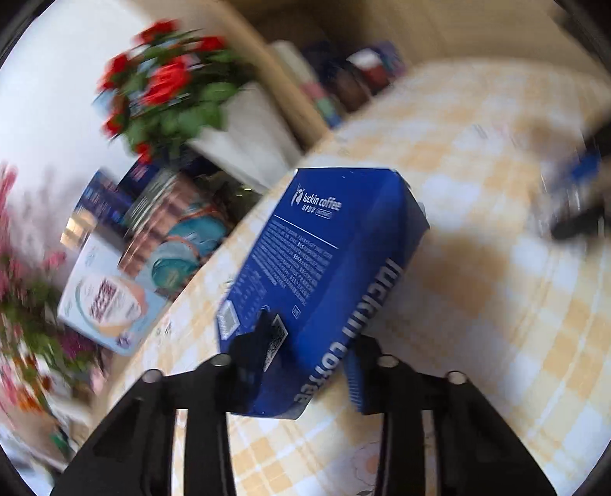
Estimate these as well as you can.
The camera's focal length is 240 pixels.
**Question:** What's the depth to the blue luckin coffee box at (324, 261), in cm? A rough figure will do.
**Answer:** 11 cm

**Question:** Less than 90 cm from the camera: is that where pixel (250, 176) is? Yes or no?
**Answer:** yes

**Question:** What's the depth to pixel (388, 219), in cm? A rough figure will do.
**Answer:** 9 cm

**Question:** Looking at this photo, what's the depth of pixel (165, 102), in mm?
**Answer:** 234 mm

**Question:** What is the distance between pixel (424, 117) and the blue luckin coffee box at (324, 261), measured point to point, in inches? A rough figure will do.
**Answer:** 12 in

